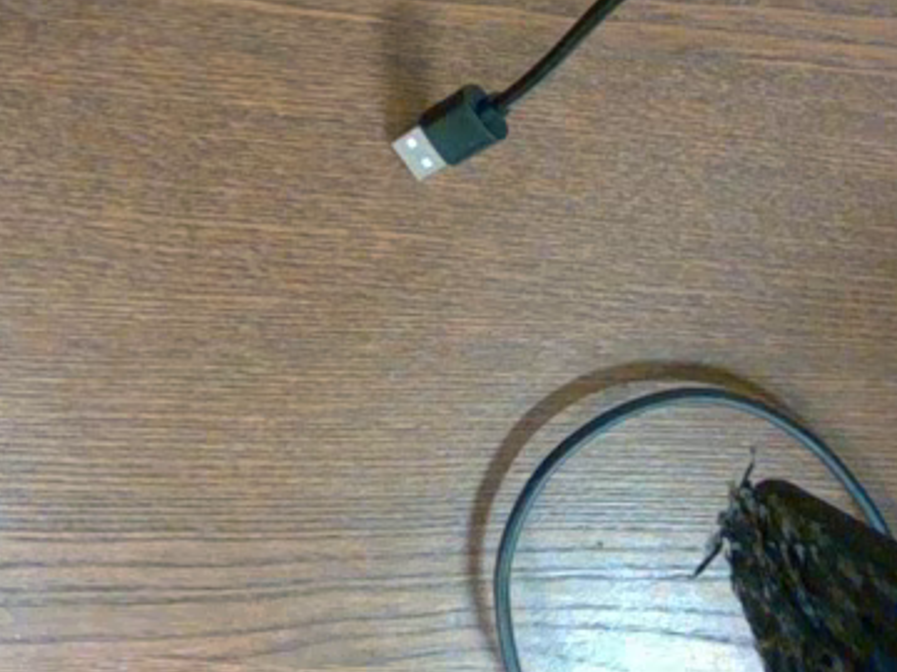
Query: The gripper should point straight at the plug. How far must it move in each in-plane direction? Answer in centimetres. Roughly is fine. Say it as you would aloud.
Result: Right: two centimetres / up: one centimetre.
